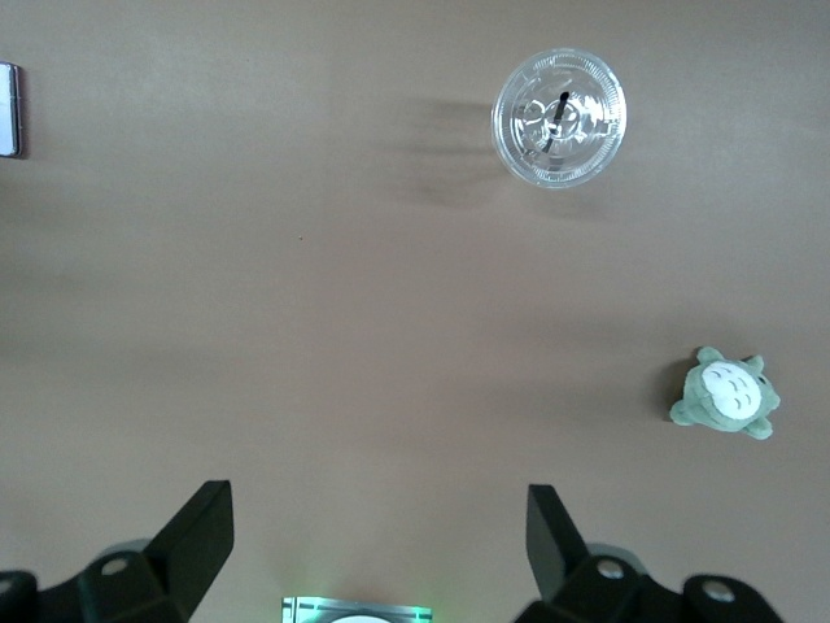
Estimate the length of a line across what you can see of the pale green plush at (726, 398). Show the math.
True size ≈ 7.4 cm
Opposite edges: (721, 429), (733, 360)
Size in pixels = √((733 - 721)² + (429 - 360)²) = 70 px
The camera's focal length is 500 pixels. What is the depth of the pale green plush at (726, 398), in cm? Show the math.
Depth = focal length × true size / size in pixels = 500 × 7.4 / 70 = 52.9 cm
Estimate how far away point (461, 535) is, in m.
0.63
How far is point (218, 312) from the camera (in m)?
0.55
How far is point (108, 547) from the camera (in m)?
0.63
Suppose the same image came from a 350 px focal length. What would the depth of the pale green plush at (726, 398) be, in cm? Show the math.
Depth = focal length × true size / size in pixels = 350 × 7.4 / 70 = 37.0 cm
